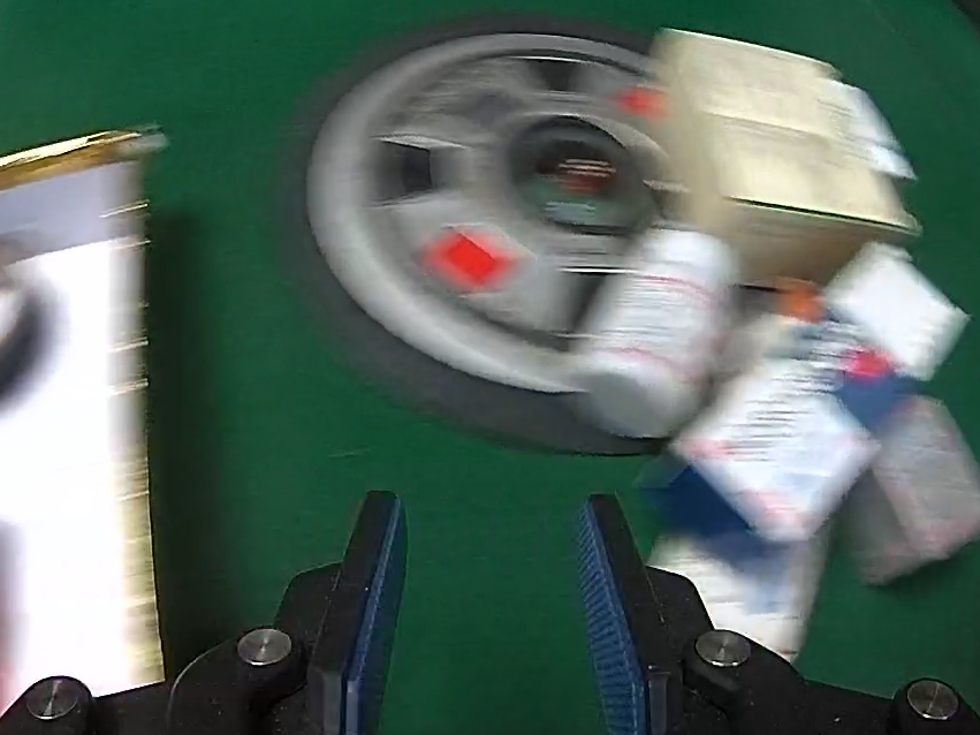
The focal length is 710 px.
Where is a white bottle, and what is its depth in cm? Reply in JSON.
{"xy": [645, 351], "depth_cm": 19.5}
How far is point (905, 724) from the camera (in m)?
0.061
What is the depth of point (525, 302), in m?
0.238
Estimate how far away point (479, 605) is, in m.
0.187
